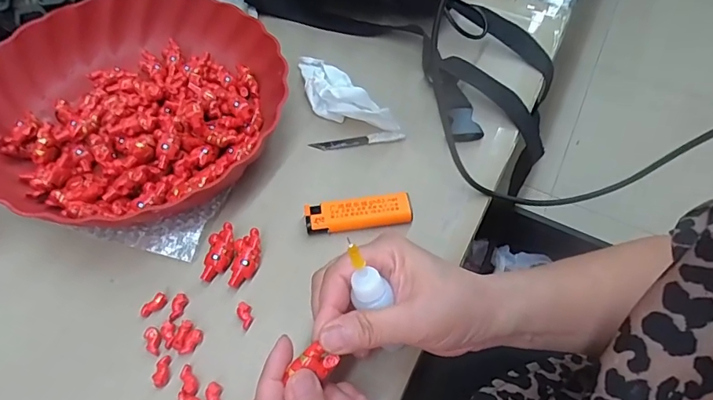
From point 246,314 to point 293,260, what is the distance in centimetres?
5.2

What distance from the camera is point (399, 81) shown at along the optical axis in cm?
44.9

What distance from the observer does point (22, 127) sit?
0.364m

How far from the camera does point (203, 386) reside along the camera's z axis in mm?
288

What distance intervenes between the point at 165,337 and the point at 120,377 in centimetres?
3.5

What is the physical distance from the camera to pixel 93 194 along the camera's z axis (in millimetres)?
344

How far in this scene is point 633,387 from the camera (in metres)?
0.224

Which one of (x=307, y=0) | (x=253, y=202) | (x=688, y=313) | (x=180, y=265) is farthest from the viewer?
(x=307, y=0)

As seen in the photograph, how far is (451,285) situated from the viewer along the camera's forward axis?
0.257m

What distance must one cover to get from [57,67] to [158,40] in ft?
0.300

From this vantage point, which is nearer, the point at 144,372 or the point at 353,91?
the point at 144,372

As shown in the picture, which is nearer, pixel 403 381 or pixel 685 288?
pixel 685 288

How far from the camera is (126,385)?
29.0 cm

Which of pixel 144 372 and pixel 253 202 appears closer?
pixel 144 372

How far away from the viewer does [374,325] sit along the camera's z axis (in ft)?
0.799

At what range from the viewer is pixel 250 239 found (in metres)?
0.330

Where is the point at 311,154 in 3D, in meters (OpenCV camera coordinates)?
(-0.039, -0.039, 0.399)

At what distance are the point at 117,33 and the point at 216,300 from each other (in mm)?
294

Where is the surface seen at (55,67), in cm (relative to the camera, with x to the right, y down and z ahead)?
(-27.2, -12.0, 41.5)

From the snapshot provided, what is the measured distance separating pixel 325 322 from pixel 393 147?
0.197 m

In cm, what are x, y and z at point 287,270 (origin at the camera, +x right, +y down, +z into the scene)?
(-5.0, 5.1, 33.2)

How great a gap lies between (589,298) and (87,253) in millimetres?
358

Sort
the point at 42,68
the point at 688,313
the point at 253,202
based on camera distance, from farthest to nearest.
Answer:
1. the point at 42,68
2. the point at 253,202
3. the point at 688,313
